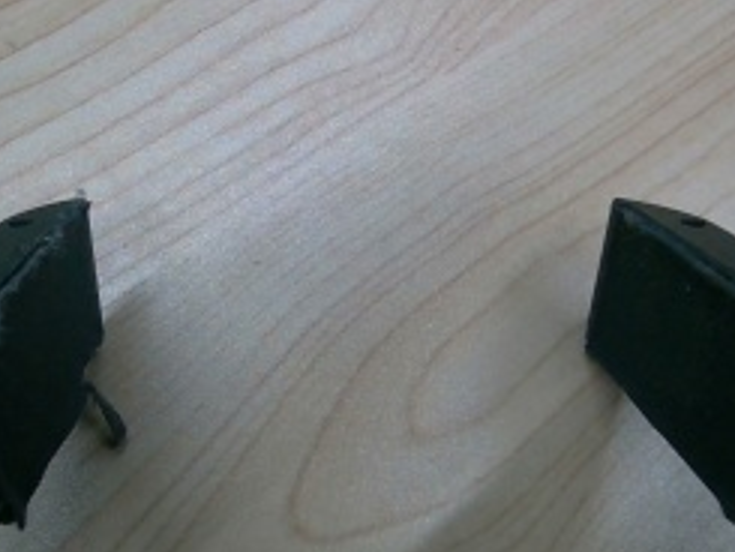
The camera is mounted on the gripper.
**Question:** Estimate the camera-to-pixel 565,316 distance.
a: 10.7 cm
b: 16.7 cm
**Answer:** a: 10.7 cm

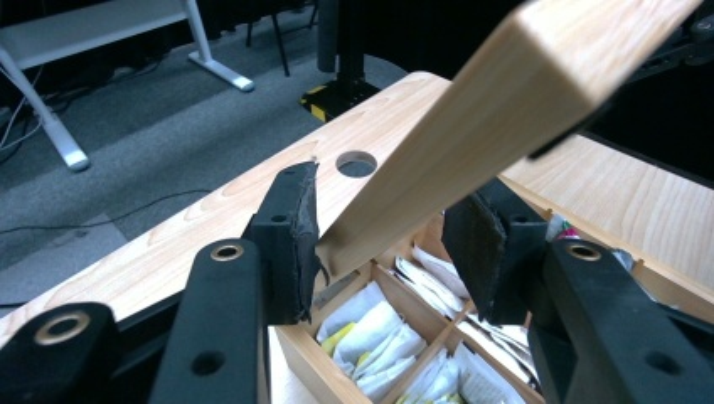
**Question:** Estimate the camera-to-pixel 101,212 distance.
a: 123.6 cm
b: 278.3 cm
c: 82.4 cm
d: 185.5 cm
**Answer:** a: 123.6 cm

